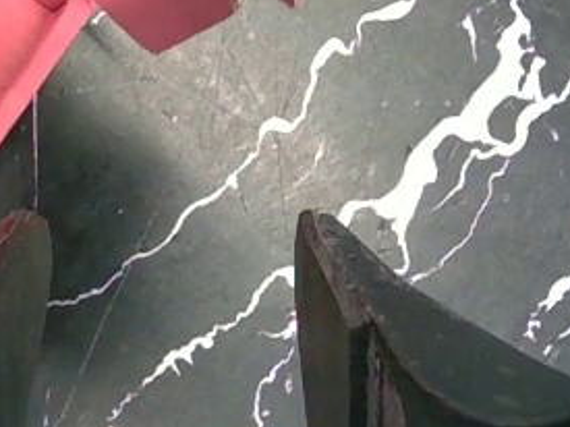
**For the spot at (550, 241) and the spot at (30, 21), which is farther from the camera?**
The spot at (550, 241) is further away.

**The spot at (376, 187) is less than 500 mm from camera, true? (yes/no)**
Yes.

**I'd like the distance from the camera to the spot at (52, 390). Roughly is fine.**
Maybe 216 mm.

